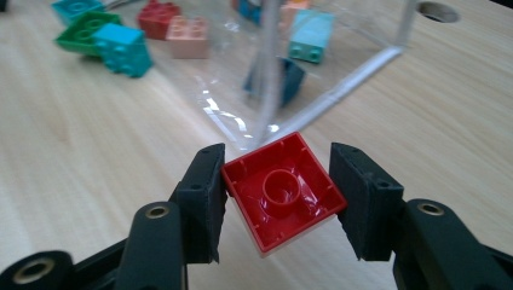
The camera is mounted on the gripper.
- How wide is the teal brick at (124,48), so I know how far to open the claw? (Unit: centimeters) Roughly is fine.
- 3 centimetres
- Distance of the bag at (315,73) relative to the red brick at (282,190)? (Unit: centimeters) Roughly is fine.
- 16 centimetres
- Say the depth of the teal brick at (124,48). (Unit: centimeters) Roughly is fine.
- 19 centimetres
